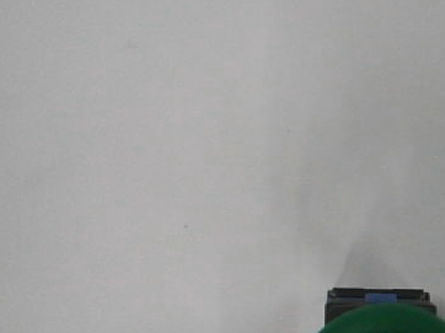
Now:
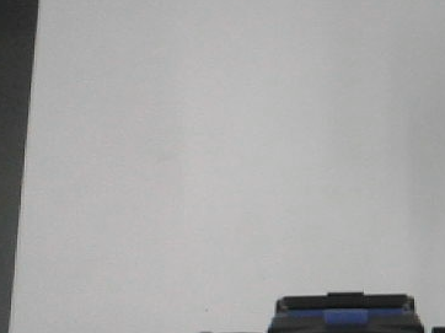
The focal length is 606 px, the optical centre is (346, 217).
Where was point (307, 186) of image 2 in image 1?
[302, 73]
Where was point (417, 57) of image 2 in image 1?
out of view
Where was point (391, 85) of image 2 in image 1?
out of view
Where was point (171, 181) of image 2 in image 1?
[137, 69]
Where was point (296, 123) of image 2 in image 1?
out of view
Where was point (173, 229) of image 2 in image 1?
[142, 126]
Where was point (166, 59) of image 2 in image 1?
out of view
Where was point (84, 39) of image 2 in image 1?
out of view
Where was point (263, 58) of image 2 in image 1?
out of view
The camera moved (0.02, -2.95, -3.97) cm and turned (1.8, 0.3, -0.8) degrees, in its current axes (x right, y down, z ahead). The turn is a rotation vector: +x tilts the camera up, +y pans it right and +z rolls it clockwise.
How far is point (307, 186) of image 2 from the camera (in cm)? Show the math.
Same point in image 1: (302, 73)
Lens distortion: small
Without the rotation = (302, 73) rotated by (-1.8, -0.3, 0.8) degrees = (301, 92)
Parallax in y = 92 − 186 = -94 px
Pixels from centre = 92 − 217 = -125 px
Depth = (focal length × move down − pixels from centre × move ahead) ÷ parallax = (606 × (-2.95) − (-125) × (-3.97)) ÷ (-94) = (-1787.7 − 496.25) ÷ (-94) = -2283.95 ÷ (-94) = 24.3 cm
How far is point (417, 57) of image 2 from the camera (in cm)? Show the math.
Same point in image 1: out of view, so can't triangulate
Depth ≈ 24.8 cm
